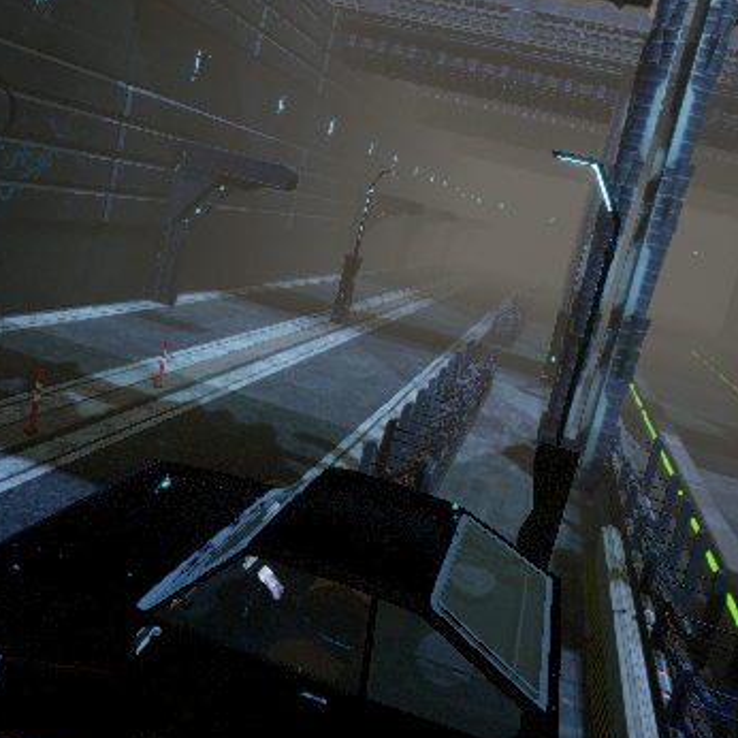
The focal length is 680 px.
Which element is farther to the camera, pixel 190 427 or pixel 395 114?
pixel 395 114

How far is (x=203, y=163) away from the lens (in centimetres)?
1997

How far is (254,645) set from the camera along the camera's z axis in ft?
18.1

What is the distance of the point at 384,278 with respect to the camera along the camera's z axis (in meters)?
41.6

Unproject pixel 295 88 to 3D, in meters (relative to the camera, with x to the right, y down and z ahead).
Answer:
(-2.87, -11.23, 26.34)

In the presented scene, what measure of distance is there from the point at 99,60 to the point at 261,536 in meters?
15.6

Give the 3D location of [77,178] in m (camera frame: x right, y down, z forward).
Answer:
(-6.96, -4.71, 16.78)

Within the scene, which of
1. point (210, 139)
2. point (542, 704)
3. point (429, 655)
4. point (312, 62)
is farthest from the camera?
point (312, 62)

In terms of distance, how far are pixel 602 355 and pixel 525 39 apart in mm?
16220

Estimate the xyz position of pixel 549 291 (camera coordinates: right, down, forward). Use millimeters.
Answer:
(17277, -7595, 63113)

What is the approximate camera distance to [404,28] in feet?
88.4

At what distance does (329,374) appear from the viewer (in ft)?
58.7

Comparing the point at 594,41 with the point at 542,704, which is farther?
the point at 594,41

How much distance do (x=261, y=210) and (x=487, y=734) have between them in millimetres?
24499

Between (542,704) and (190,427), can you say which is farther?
(190,427)

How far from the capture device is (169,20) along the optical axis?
18.1 metres

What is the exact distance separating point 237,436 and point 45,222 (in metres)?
8.11

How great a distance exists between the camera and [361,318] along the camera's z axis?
86.7ft

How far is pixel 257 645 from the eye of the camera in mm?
5498

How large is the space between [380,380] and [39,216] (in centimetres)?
902

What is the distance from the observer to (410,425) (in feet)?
44.9

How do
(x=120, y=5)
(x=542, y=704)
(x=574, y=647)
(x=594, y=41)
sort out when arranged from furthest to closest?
1. (x=594, y=41)
2. (x=120, y=5)
3. (x=574, y=647)
4. (x=542, y=704)

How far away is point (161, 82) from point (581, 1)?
43.7m
